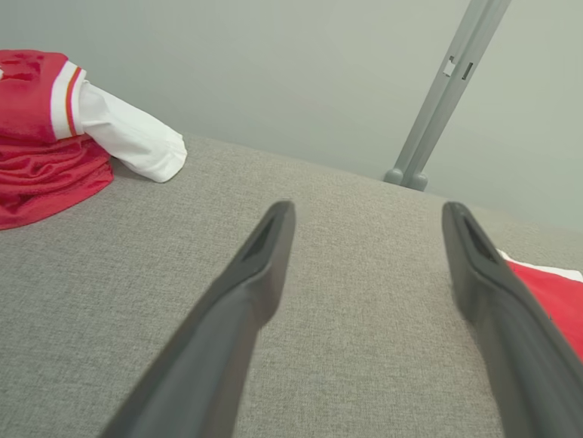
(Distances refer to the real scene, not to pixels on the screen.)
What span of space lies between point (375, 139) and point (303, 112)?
0.497 feet

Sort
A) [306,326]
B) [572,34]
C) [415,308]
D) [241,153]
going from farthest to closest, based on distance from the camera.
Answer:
[572,34] > [241,153] > [415,308] > [306,326]

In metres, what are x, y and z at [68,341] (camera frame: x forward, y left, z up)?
(0.216, 0.116, -0.064)

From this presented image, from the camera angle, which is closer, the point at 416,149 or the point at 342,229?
the point at 342,229

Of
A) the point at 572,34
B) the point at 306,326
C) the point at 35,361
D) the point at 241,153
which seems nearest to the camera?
the point at 35,361

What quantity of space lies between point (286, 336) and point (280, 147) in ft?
1.746

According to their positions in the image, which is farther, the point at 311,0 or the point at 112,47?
the point at 112,47

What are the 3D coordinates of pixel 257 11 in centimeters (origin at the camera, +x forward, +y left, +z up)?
(57.8, 5.5, 33.2)

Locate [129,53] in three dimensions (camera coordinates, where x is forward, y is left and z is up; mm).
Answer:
(633, 267, 274)

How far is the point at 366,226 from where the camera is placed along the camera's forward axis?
0.351 meters

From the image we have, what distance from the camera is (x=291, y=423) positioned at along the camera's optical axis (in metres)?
0.206

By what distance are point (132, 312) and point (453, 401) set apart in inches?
8.15

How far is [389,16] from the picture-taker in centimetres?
56.6

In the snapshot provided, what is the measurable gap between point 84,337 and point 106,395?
0.036m

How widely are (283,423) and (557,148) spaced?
2.613ft

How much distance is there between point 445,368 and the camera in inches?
9.70

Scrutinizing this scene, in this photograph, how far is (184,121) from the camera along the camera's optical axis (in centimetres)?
70.6

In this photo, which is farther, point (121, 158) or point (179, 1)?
point (179, 1)

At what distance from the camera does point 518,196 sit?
0.778 meters

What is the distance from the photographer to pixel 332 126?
696 millimetres

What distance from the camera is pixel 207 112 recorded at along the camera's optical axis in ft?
2.265

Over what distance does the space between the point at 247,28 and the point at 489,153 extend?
1.758ft

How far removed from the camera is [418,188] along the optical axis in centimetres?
77.2
